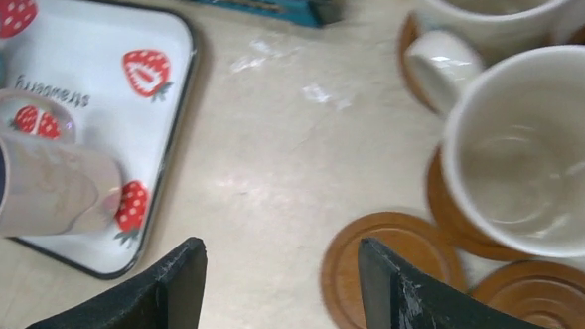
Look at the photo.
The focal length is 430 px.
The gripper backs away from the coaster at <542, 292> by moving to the left.
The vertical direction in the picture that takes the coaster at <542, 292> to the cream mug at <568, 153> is up.
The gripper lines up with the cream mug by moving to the right.
